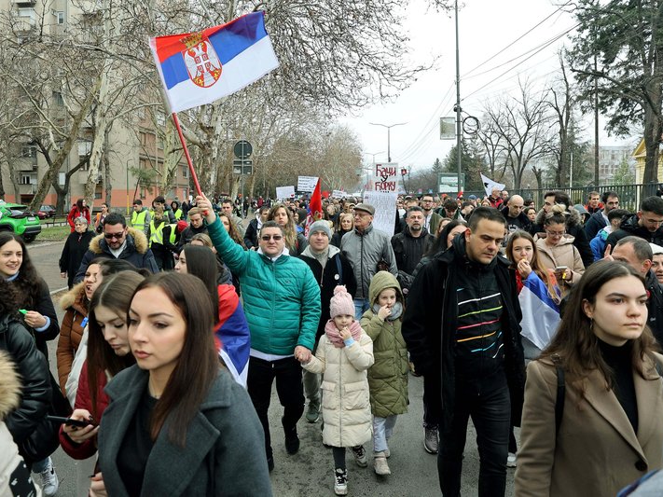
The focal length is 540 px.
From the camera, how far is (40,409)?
265cm

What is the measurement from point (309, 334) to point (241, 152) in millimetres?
9899

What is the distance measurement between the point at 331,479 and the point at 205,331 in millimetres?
2761

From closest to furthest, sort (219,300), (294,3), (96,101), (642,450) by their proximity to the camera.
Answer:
(642,450) → (219,300) → (294,3) → (96,101)

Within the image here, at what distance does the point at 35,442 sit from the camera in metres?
2.63

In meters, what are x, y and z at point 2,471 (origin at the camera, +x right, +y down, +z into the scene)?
(-1.16, 0.78, 1.88)

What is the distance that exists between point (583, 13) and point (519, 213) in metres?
17.1

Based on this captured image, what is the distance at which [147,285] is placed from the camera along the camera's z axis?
6.14 ft

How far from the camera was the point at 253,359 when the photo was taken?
4.37m

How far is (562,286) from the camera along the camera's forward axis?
4767mm

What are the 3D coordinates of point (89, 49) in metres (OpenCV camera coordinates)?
(-6.58, -5.39, 14.51)

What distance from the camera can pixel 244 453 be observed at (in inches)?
68.0

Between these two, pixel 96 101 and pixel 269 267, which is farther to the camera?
pixel 96 101

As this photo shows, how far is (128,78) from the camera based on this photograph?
24147mm

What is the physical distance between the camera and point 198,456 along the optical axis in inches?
66.4

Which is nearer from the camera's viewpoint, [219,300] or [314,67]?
[219,300]

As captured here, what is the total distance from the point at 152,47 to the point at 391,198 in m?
5.22

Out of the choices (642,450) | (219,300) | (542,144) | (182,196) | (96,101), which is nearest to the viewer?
(642,450)

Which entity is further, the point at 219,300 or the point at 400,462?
the point at 400,462

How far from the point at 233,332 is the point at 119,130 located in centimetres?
5811

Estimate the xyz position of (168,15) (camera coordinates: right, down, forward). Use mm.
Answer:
(-4592, -6556, 15066)

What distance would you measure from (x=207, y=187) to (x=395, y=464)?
53.5 feet

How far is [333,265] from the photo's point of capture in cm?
582
